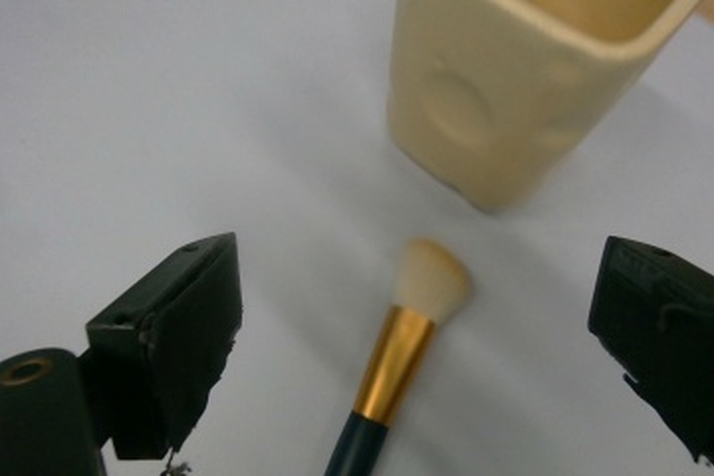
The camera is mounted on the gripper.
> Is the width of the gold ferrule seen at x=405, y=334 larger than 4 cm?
No
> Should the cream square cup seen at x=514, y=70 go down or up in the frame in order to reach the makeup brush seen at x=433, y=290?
Down
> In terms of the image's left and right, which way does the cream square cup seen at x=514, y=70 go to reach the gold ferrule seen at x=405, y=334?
Left
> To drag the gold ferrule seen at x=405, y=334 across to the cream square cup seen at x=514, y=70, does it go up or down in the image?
Up
